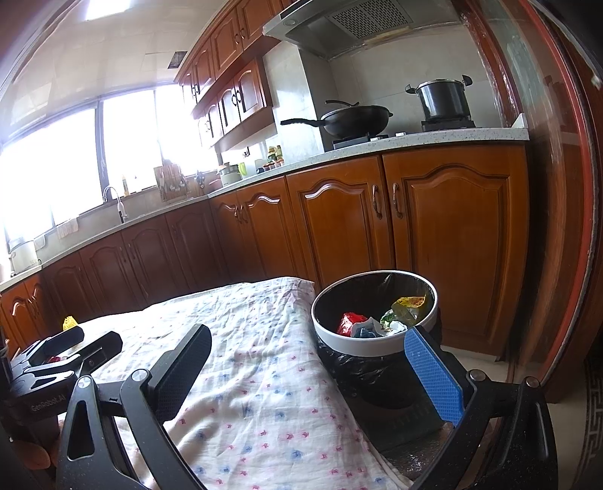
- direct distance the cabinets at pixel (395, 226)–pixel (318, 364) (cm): 55.3
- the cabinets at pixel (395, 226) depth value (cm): 69.8
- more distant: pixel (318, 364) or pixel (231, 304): pixel (231, 304)
